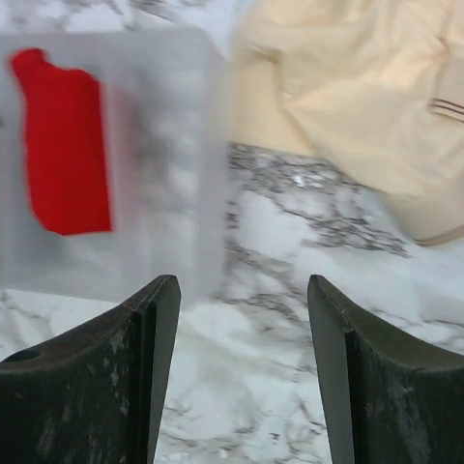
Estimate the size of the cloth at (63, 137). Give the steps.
Actual span ≈ 11.1 cm
Endpoints: (53, 65), (78, 233)
Apparent span = √((78 - 53)² + (233 - 65)²) = 170 px
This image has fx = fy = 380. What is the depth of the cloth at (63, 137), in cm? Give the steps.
Depth = focal length · actual span / apparent span = 380 · 11.1 / 170 = 24.8 cm
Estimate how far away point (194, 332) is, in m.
0.298
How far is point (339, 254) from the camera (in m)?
0.270
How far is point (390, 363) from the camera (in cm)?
6.3
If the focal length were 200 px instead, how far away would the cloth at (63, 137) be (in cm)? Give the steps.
Depth = focal length · actual span / apparent span = 200 · 11.1 / 170 = 13.1 cm
